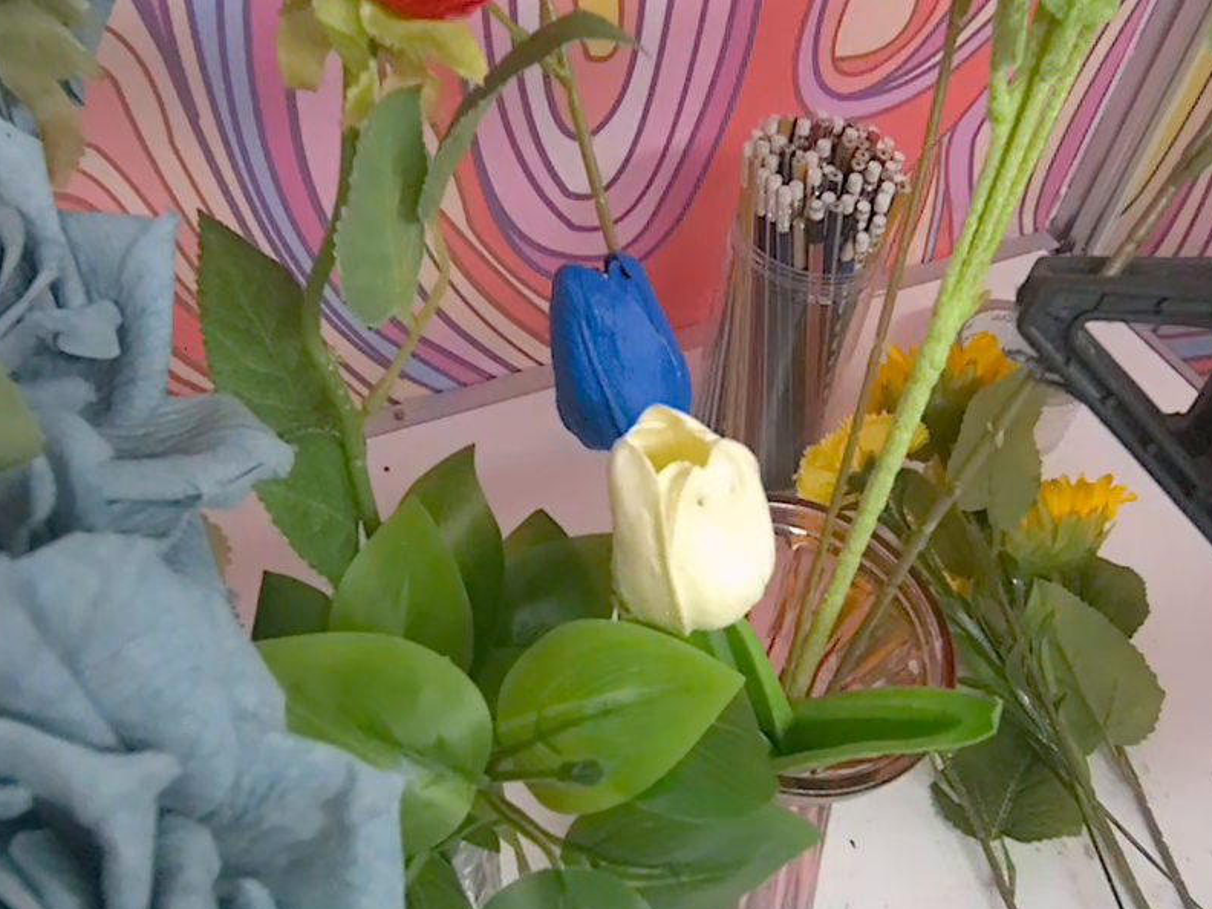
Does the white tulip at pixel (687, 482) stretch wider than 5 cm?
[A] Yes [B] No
[B]
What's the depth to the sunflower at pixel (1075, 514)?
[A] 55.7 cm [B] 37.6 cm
[A]
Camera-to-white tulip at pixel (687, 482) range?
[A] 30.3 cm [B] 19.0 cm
[B]
